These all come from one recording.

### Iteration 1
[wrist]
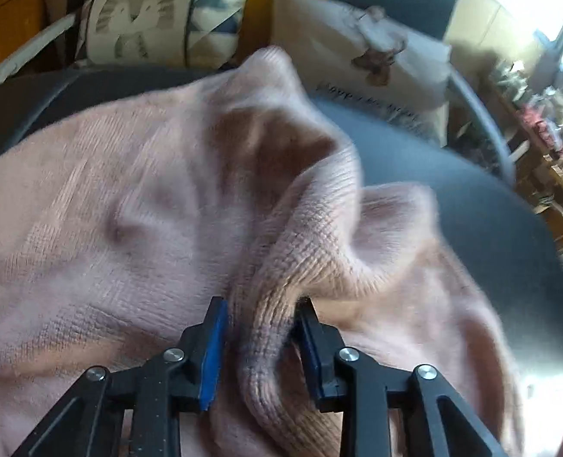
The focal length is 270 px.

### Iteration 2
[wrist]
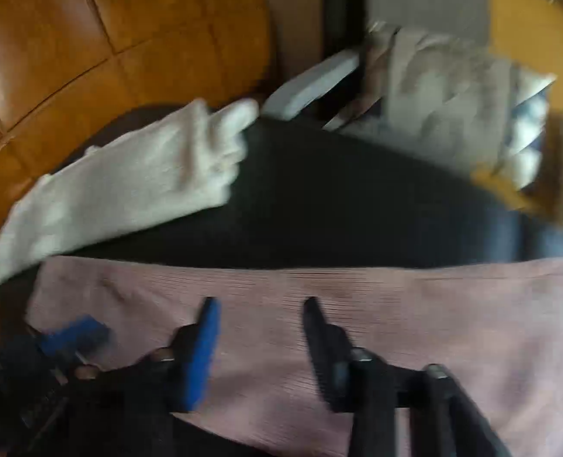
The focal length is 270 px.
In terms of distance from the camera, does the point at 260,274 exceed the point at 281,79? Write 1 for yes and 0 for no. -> 0
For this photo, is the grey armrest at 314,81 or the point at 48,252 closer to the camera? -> The point at 48,252
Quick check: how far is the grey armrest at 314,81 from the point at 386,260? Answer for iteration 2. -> About 17.4 inches
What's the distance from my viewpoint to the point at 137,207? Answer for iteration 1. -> About 5.5 inches
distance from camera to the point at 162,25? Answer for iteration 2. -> About 23.6 inches
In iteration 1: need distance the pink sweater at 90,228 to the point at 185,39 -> About 23.0 inches
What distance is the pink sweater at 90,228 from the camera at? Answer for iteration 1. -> About 5.1 inches
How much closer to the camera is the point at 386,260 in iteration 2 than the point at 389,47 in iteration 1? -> 11.0 inches
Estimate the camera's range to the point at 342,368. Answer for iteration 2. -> About 2.9 inches
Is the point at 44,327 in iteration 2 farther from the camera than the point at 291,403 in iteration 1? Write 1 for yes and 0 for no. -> 1
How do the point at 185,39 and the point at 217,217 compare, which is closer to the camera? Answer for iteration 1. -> The point at 217,217
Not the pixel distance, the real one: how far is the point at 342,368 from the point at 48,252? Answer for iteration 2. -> About 14.5 inches
